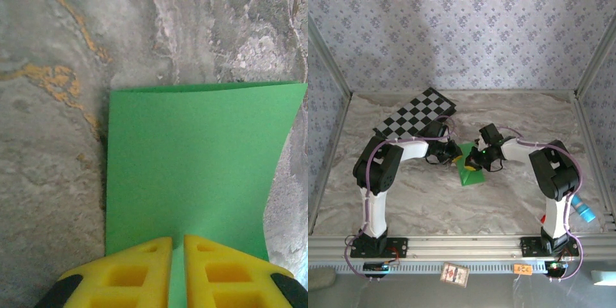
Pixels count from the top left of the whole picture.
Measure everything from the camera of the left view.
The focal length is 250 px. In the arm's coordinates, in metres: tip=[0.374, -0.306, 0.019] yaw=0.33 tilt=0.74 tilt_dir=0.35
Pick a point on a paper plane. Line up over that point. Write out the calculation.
Paper plane: pixel (188, 167)
Going straight down, the gripper lands at: (171, 246)
Offset right in the image ≈ 0.006 m
Offset up in the image ≈ 0.032 m
Image right, in the arm's axes = (cos(yaw), sin(yaw)) = (cos(0.33), sin(0.33)) = (0.946, 0.324)
Image up, in the arm's axes = (-sin(yaw), cos(yaw)) = (-0.324, 0.946)
Move = offset right × image right + offset up × image up = 0.006 × (0.946, 0.324) + 0.032 × (-0.324, 0.946) = (-0.005, 0.032) m
New position = tip + move = (0.374, -0.306) + (-0.005, 0.032) = (0.369, -0.274) m
Length of the move = √((-0.005)² + 0.032²) = 0.032 m
Already lined up (within 0.02 m)? 0.032 ≥ 0.02, so no
